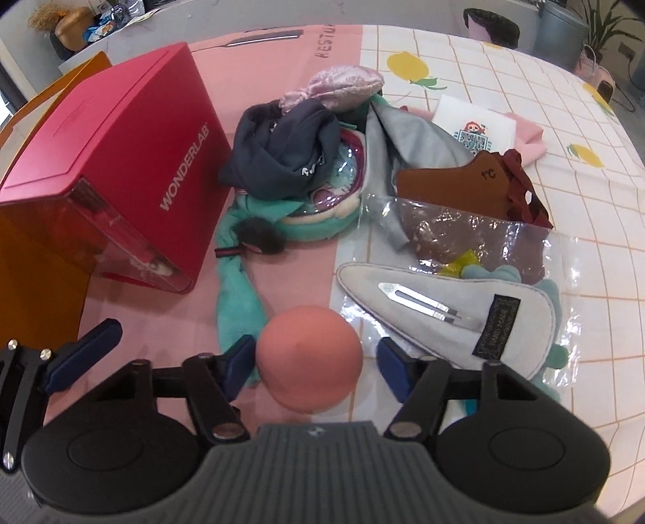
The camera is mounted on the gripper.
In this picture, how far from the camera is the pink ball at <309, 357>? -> 11.0 centimetres
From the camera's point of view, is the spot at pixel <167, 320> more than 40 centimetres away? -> nope
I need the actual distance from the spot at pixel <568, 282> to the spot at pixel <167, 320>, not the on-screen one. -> 27.9 centimetres
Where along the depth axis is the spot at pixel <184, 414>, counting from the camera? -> 14.2 centimetres
